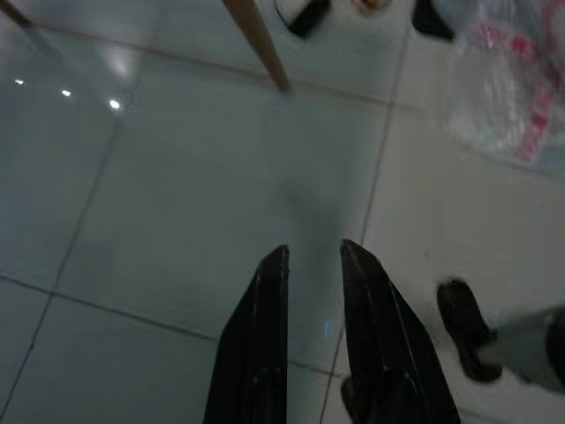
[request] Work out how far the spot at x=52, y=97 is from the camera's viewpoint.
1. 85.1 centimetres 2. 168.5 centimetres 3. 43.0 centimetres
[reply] 1.
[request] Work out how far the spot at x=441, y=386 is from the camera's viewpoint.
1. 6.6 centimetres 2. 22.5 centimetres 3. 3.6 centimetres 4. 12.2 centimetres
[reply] 1.
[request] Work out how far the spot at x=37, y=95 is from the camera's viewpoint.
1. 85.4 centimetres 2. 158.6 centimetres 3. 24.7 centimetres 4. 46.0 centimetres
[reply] 1.
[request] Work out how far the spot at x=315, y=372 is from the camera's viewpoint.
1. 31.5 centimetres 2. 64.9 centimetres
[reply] 2.
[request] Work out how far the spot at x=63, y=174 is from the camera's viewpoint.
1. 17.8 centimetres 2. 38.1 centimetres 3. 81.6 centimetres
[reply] 3.
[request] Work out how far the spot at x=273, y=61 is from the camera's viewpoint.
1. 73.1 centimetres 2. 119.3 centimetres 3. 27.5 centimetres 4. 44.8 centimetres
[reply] 1.
